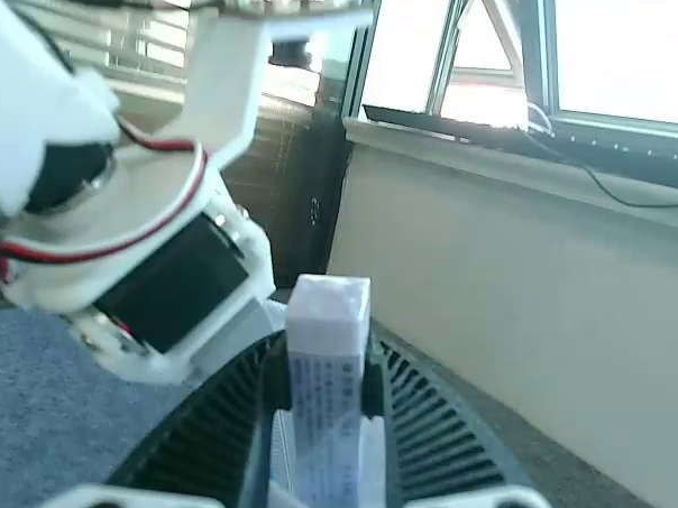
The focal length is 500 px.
Prompt: Which of these is closer to the viewer: point (x=336, y=262) or the eraser at (x=326, y=396)?
Response: The eraser at (x=326, y=396).

Prompt: Compare the depth of point (x=447, y=314) and point (x=446, y=57); which is closer to the camera?
Response: Point (x=447, y=314).

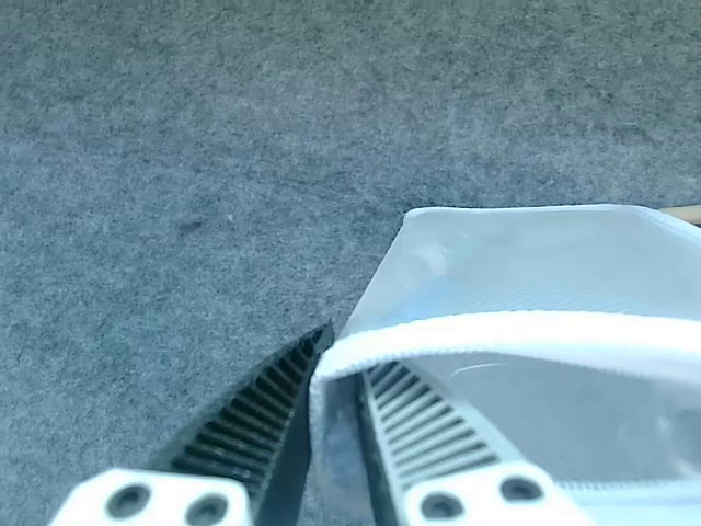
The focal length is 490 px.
Prompt: Which of these is closer to the viewer: point (x=164, y=494) or point (x=528, y=80)?
Response: Point (x=164, y=494).

